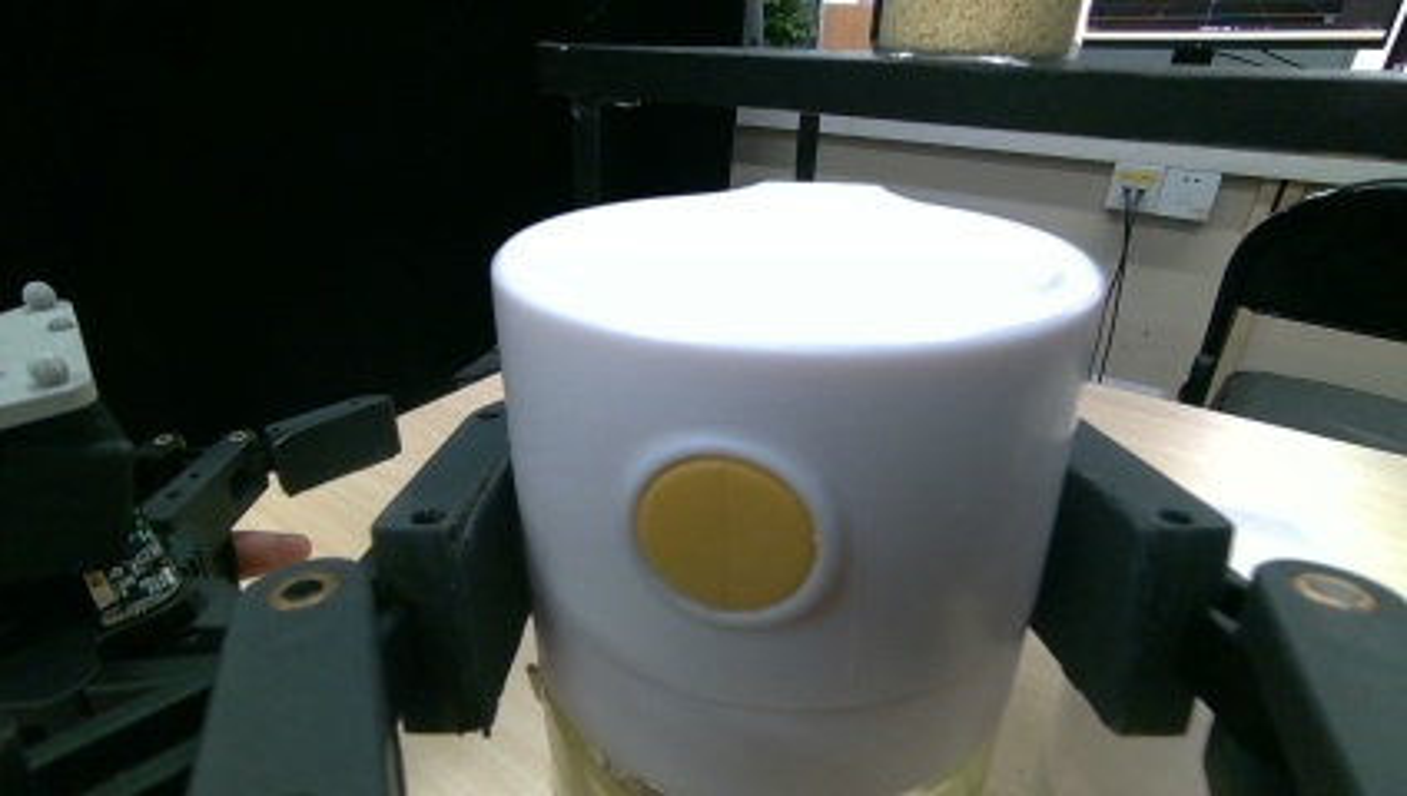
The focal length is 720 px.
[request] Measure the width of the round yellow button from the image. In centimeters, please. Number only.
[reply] 1.2
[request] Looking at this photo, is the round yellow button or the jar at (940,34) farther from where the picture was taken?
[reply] jar
